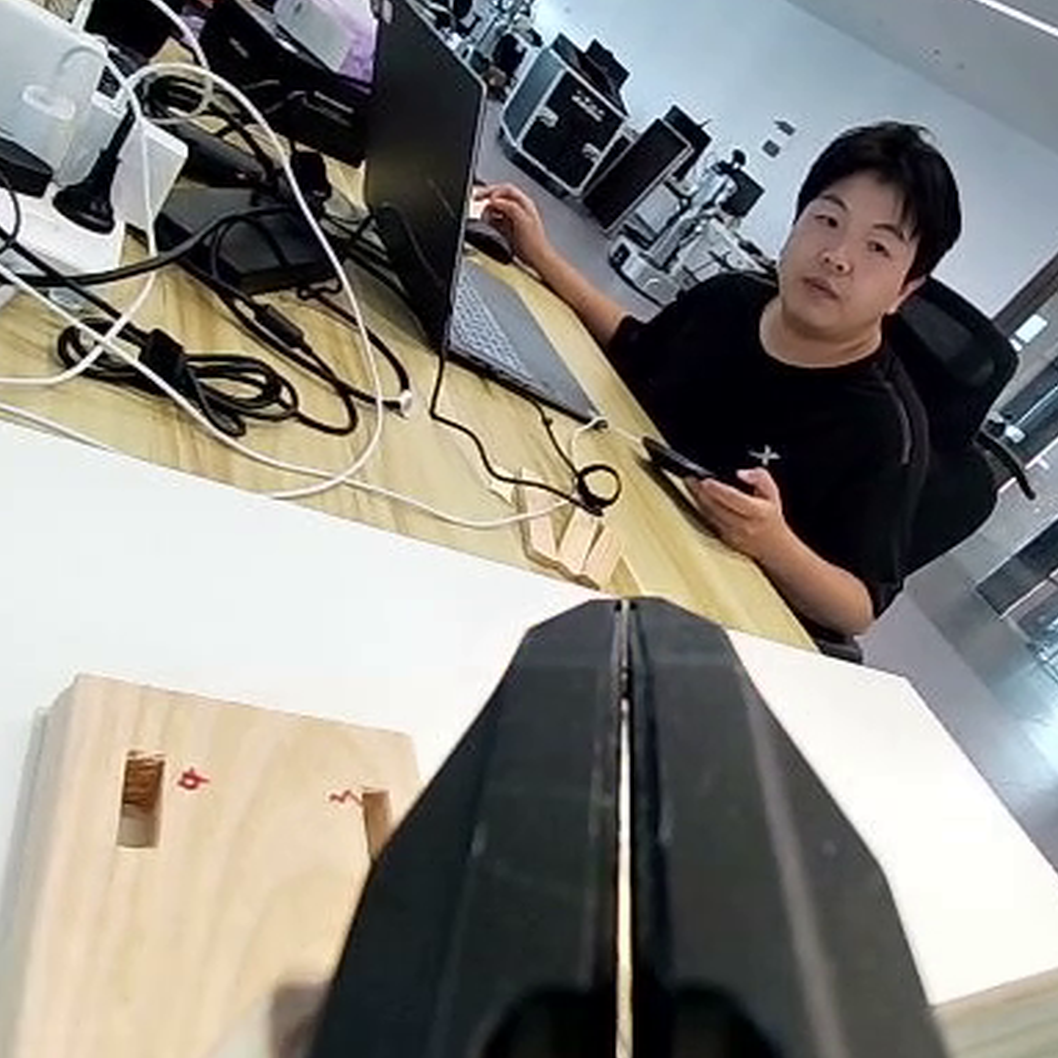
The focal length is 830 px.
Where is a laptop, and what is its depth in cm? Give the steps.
Location: (421, 230)
Edges: (381, 20), (509, 385)
Span in pixels = √((509 - 381)² + (385 - 20)²) = 387 px
Physical span ≈ 43.1 cm
Depth = focal length × physical span / span in pixels = 830 × 43.1 / 387 = 92.4 cm
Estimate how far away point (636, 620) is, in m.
0.086
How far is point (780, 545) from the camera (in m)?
0.983
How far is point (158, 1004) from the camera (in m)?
0.241
